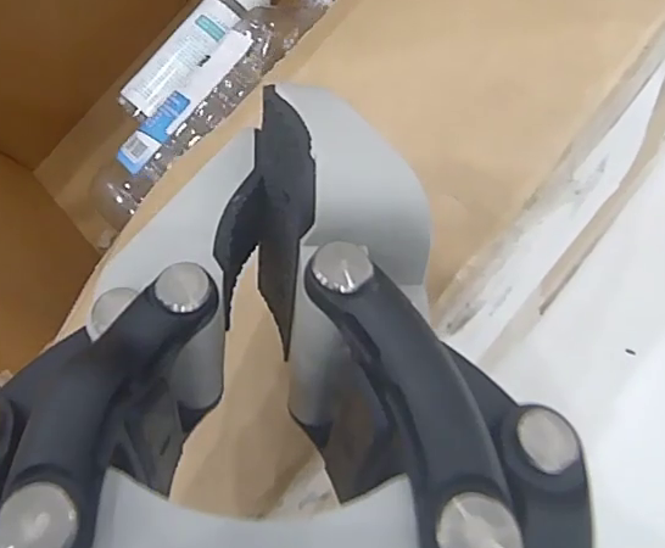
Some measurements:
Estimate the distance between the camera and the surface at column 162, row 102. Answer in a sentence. The surface at column 162, row 102 has a depth from the camera of 29 centimeters.
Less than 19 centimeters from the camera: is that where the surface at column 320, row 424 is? Yes
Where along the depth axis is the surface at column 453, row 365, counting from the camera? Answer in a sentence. The surface at column 453, row 365 has a depth from the camera of 8 centimeters.
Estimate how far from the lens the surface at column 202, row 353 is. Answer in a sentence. The depth of the surface at column 202, row 353 is 9 centimeters.
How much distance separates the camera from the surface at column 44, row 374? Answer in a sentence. The surface at column 44, row 374 sits 8 centimeters from the camera.
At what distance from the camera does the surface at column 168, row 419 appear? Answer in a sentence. The surface at column 168, row 419 is at a depth of 9 centimeters.
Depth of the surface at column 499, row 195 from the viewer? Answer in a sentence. The image puts the surface at column 499, row 195 at a depth of 13 centimeters.
